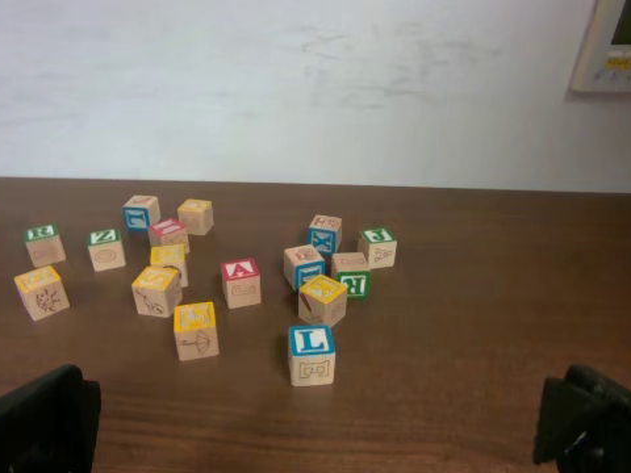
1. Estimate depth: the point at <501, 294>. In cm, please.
41.1 cm
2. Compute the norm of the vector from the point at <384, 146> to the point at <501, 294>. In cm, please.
27.7 cm
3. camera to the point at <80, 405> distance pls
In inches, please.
3.1 in
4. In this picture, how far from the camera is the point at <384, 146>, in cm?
60.5 cm
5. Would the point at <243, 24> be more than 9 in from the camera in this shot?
yep
